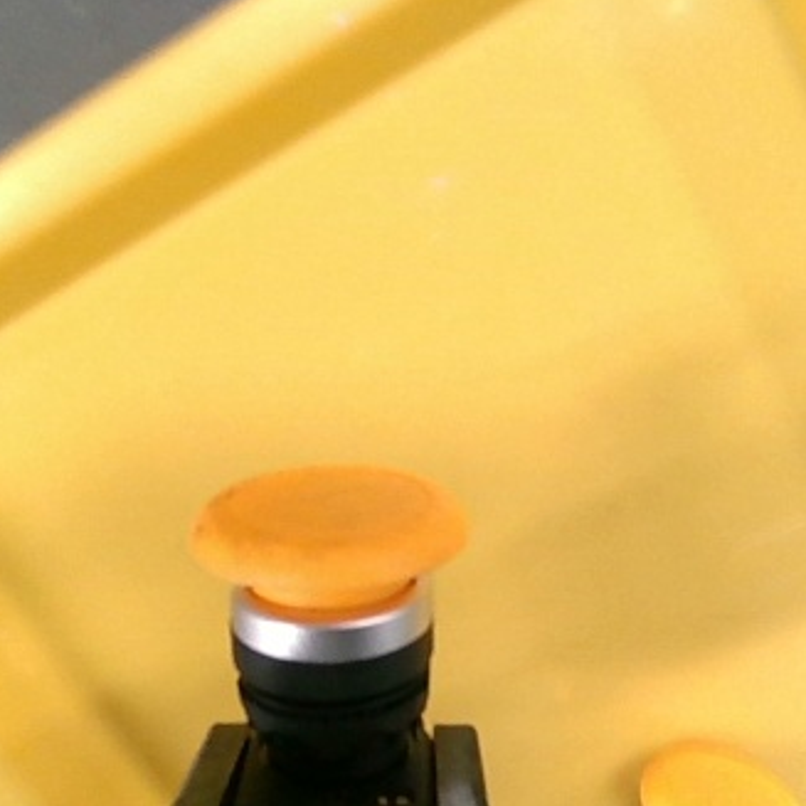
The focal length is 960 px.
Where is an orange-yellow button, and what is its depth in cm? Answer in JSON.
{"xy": [314, 538], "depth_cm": 12.8}
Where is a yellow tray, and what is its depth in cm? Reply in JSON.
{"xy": [614, 195], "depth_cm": 19.9}
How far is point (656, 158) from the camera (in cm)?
19.7
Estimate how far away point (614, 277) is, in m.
0.205
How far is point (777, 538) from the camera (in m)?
0.221
